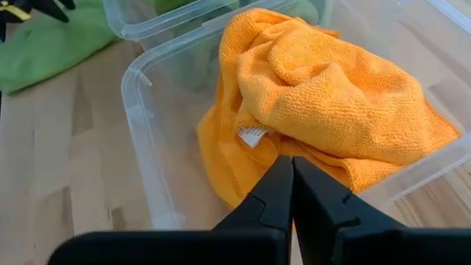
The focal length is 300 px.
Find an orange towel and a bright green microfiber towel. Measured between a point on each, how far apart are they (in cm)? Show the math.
Orange towel: at (343, 112), depth ≈ 18.1 cm
Bright green microfiber towel: at (51, 44), depth ≈ 47.3 cm
Difference in the image plane ≈ 40.6 cm
Depth difference = 47.3 - 18.1 = 29.2 cm
Total distance = sqrt(difference in the image plane^2 + depth difference^2) = sqrt(40.6^2 + 29.2^2) = 50.0 cm
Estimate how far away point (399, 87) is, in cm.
21.0
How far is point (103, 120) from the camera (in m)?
0.407
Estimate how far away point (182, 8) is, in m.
0.270
